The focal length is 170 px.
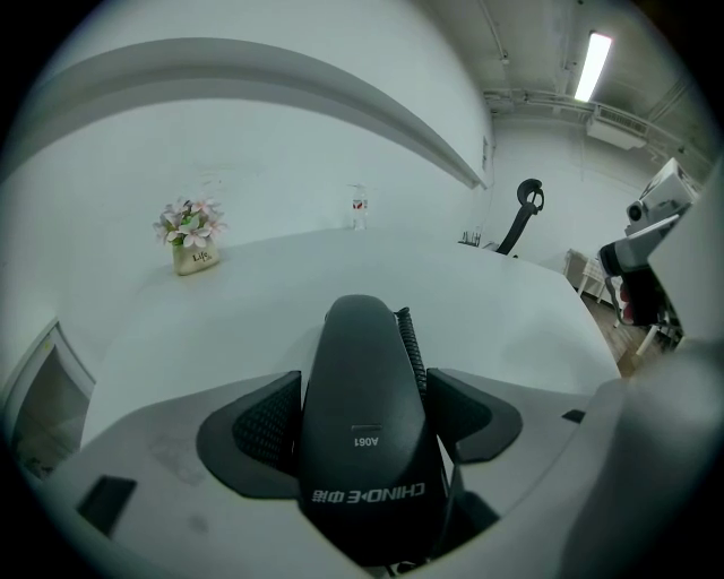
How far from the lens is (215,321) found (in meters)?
0.18

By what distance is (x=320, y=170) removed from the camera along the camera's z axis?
691mm

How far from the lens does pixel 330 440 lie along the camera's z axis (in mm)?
60

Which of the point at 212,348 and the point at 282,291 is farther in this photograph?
the point at 282,291

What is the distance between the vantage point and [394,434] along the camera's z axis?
0.211 ft

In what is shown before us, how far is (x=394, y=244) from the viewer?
551mm

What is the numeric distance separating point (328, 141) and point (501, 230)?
3507 mm

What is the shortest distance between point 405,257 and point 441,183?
1.63m

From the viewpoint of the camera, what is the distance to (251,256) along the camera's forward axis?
43.2 cm

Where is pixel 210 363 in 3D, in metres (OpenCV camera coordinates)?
(-0.149, 0.074, 0.126)

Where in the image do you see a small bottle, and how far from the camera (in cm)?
[358, 208], 75.9 cm

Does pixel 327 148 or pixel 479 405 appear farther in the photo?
pixel 327 148

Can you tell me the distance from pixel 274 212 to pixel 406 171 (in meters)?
0.99

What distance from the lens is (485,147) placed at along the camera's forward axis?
1.92 metres

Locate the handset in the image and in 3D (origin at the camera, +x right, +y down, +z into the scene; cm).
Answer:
[363, 418], at (0.0, 6.2, 6.9)

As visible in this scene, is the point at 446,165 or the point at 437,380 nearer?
the point at 437,380

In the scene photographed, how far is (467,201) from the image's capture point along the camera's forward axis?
223.4cm

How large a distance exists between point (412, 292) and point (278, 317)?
19.6 centimetres

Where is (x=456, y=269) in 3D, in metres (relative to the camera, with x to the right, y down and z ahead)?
(0.212, -0.043, 0.364)
